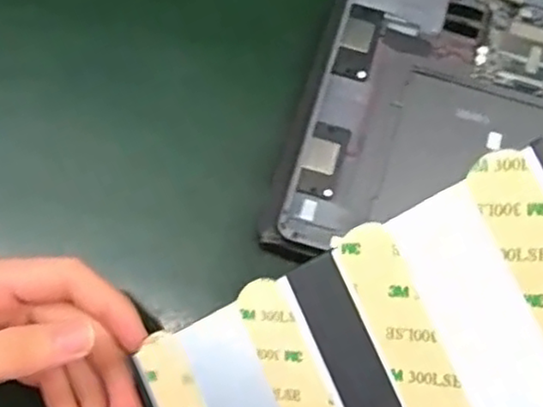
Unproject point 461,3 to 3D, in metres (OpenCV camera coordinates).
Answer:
(0.098, -0.102, 0.355)

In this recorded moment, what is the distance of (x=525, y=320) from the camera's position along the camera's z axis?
20.7 cm

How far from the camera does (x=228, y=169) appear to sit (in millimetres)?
350

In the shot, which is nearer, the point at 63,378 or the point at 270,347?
the point at 270,347

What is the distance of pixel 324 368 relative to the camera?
23.5 centimetres

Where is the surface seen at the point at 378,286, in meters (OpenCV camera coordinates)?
(0.036, 0.028, 0.227)

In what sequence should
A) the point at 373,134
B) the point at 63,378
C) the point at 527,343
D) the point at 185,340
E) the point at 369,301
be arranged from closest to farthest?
the point at 527,343 < the point at 369,301 < the point at 185,340 < the point at 63,378 < the point at 373,134

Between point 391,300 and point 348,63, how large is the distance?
15.5cm

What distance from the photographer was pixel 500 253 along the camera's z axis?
210 mm

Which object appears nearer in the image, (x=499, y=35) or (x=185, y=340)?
(x=185, y=340)

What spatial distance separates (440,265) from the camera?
21.9 cm

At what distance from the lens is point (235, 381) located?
24.9 centimetres

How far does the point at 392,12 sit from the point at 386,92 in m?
0.044

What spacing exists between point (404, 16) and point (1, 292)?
233 mm

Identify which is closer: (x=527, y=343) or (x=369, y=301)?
(x=527, y=343)

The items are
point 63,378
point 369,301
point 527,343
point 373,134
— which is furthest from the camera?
point 373,134

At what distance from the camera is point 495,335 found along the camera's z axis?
21.1 centimetres

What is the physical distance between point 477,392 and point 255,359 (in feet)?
0.257

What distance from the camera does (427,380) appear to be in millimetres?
219

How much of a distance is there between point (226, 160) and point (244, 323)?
0.124m

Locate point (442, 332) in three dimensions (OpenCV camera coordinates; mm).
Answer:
(55, 42, 218)

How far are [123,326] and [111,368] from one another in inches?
0.76

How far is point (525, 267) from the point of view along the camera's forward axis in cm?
20.7
